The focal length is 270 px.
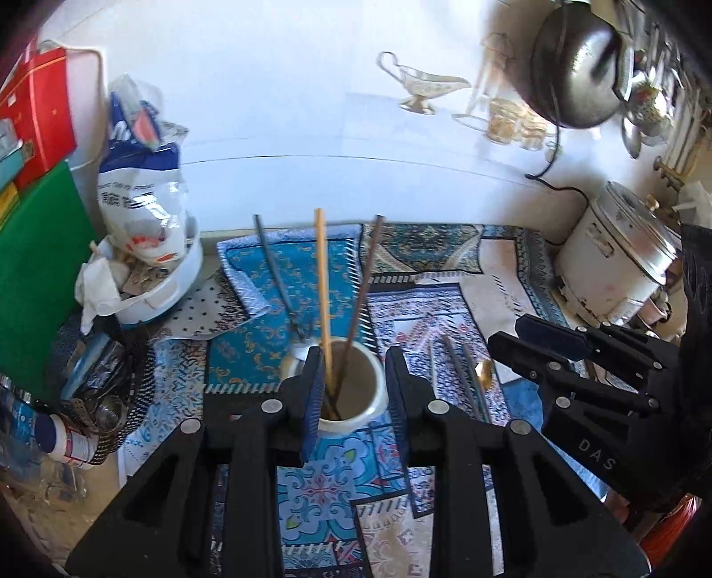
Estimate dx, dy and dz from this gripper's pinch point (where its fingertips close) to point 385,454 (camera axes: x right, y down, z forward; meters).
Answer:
(0.033, 0.158, 0.139)

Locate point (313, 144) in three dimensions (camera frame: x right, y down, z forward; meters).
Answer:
(-0.057, -0.190, 0.329)

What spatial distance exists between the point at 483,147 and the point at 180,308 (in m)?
0.507

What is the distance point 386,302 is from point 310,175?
0.218m

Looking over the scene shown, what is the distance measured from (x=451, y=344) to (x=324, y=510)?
28.1 centimetres

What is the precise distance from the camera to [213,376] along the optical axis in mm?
298

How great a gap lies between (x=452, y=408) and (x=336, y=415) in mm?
217

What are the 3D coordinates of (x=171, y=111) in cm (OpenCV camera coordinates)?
(-24.1, -22.7, 23.9)

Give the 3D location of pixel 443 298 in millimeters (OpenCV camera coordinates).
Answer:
(142, 19, 434)

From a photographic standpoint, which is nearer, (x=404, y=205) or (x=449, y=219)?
(x=404, y=205)

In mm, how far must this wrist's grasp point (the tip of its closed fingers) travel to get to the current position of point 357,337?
239

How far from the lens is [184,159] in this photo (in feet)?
0.981

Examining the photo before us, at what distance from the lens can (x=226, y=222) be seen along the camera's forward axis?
0.397 meters

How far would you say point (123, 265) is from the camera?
0.923ft

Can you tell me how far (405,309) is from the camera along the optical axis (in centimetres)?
40.6

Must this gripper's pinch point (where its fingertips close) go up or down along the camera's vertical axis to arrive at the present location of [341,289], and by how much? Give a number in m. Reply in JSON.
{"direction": "up", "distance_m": 0.030}

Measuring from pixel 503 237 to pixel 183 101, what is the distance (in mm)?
599

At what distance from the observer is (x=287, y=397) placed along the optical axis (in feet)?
0.285

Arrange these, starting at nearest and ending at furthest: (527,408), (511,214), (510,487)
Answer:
(510,487)
(527,408)
(511,214)

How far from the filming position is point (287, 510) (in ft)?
0.693

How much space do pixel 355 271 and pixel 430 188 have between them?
0.183 metres

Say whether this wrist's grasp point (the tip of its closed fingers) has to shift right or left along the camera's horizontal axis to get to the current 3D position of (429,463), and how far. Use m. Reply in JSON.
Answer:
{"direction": "right", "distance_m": 0.021}

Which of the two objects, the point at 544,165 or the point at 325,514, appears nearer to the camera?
the point at 325,514

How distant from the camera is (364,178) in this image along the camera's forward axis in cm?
38.1

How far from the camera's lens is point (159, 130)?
0.168 metres

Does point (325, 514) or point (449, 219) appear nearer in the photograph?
point (325, 514)

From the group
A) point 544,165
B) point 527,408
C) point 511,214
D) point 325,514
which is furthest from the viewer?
point 511,214
